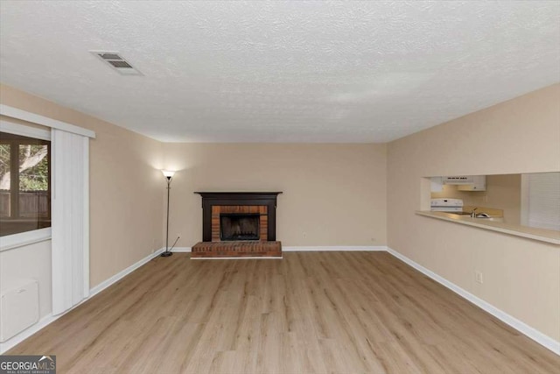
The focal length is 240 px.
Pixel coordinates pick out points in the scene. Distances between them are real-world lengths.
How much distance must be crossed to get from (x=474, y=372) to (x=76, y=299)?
4168 millimetres

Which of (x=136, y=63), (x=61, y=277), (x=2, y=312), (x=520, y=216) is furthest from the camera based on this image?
(x=520, y=216)

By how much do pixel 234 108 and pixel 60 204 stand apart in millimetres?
2288

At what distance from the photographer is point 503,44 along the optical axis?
1.53m

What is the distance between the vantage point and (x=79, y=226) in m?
2.96

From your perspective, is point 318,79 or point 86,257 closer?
point 318,79

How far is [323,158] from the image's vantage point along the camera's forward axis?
5.40 m

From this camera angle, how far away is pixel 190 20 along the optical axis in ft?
4.28

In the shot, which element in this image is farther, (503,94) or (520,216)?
(520,216)

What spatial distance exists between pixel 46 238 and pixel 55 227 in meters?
0.15

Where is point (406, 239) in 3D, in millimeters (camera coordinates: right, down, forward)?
(2468, 1025, 4609)

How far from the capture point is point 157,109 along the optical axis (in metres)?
2.88

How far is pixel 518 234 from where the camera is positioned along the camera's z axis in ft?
8.05

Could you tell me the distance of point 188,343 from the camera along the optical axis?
225 centimetres

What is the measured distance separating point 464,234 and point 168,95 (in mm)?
4064

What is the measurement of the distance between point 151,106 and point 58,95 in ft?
2.80

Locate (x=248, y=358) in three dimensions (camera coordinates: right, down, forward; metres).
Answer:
(-0.27, 1.50, 2.06)

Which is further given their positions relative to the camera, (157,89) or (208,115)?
(208,115)

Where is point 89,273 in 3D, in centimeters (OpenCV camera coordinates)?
(-254, 116, 315)

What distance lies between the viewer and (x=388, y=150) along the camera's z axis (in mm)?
5352

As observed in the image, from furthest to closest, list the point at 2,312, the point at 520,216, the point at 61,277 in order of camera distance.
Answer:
the point at 520,216
the point at 61,277
the point at 2,312

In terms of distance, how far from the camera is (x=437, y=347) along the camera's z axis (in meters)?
2.20

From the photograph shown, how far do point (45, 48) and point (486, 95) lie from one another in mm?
3800
